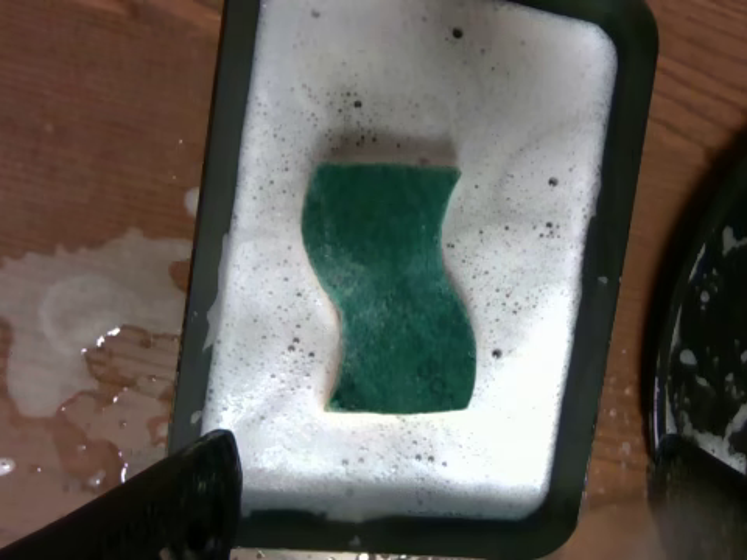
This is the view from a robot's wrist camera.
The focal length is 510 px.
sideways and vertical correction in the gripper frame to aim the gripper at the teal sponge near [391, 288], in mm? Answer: Left 24 mm and down 32 mm
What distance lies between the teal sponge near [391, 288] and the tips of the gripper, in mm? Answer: 139 mm
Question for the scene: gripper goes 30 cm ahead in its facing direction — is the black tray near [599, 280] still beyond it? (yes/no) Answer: No
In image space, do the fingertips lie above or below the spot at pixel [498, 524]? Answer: Above
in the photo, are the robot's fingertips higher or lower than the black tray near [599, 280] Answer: Lower
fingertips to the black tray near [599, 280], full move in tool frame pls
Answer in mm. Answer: Right 80 mm, down 42 mm and forward 163 mm
